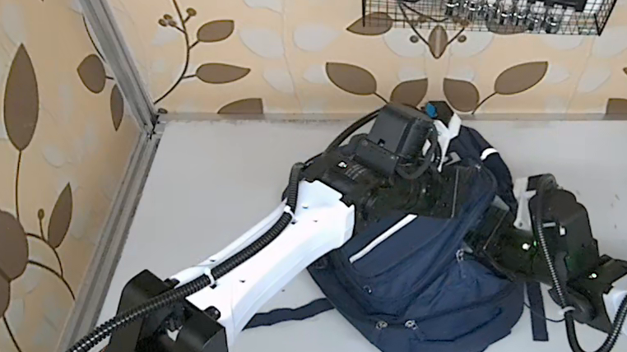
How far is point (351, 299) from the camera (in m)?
0.921
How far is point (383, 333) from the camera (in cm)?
84.4
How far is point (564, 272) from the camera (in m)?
0.702
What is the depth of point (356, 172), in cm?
61.8
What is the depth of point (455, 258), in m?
0.831
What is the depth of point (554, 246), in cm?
71.2
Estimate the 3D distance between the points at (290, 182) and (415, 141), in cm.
15.5
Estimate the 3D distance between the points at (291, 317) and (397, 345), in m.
0.194
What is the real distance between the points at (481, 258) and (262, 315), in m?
0.360
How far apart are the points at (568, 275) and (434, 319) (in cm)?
21.7
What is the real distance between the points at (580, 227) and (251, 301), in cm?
38.5
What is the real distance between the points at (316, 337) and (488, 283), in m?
0.289
